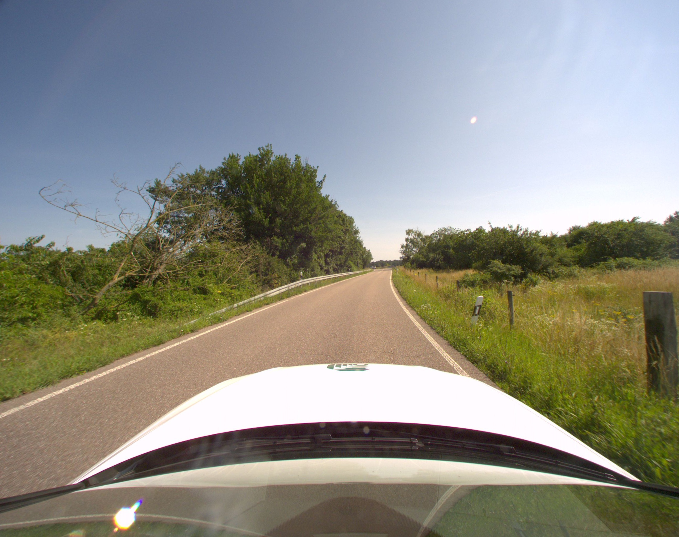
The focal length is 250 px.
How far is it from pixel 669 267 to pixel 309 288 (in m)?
27.5

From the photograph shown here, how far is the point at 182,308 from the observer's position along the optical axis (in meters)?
8.86

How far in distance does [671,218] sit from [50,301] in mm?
91300

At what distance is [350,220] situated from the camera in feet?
147

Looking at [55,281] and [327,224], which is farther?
[327,224]

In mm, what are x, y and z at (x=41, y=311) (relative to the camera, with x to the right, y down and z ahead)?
(-8412, 1207, 7059)

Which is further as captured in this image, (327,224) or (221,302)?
(327,224)

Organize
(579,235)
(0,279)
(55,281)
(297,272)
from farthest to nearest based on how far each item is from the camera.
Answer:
(579,235)
(297,272)
(55,281)
(0,279)

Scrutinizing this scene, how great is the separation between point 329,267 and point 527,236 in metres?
22.7

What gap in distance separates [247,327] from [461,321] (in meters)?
5.52

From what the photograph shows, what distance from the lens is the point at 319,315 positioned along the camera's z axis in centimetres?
801

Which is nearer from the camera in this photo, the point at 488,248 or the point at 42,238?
the point at 42,238

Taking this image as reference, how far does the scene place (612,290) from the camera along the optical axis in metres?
13.8

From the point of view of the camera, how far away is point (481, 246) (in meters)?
25.1

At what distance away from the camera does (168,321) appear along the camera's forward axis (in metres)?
7.50

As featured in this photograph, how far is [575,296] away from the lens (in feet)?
44.0

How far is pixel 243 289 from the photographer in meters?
13.4

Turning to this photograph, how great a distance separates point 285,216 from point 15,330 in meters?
18.8

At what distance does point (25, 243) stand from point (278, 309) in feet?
28.4

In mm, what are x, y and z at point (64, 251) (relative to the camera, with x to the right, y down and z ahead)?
(-10500, -572, 9520)

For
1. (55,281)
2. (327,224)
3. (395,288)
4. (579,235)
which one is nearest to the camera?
(55,281)

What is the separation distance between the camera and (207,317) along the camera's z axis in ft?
23.2

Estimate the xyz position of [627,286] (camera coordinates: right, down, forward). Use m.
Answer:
(14.92, 1.04, 13.40)
